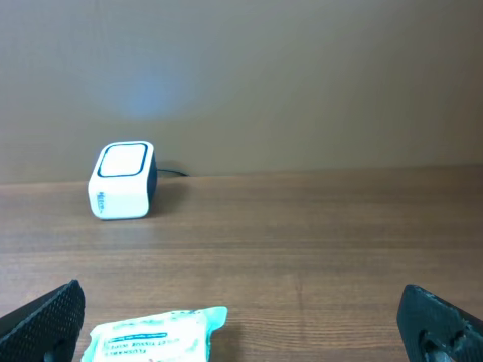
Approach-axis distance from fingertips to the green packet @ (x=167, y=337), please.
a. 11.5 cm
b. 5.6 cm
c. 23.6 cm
a
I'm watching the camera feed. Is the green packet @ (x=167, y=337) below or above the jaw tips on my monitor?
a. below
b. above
a
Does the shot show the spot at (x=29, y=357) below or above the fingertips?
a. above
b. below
b
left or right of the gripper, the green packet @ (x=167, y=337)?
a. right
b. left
b
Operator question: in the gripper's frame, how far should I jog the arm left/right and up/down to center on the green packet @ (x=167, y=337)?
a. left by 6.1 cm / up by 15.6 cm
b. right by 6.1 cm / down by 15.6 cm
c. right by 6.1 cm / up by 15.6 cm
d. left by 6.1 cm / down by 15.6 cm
d
